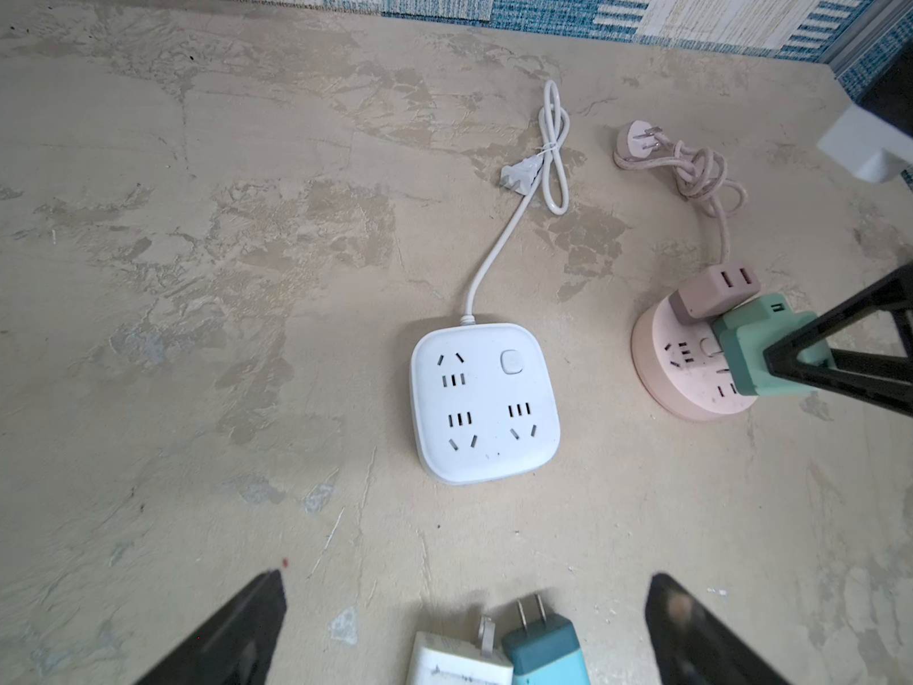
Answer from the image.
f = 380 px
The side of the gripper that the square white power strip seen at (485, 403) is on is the right.
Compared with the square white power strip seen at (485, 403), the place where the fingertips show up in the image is lower.
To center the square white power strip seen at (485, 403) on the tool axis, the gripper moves 2 centimeters right and 7 centimeters down.
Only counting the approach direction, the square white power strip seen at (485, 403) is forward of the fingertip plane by 15 centimeters.
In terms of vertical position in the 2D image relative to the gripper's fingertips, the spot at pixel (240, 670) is further down.
